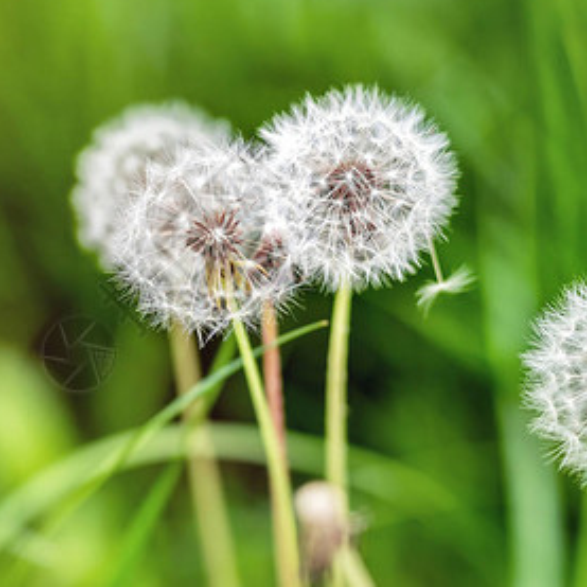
Measure the soft white fluff located at 204,240 to the surface at 556,418, straight line. In mm, please.
=> 88 millimeters
From this vantage point, how far off is the soft white fluff located at 204,240? In mm, please.
=> 400 millimeters
I want to know how far the surface at 503,280 is from the camera. In mm, please.
=> 567 millimeters
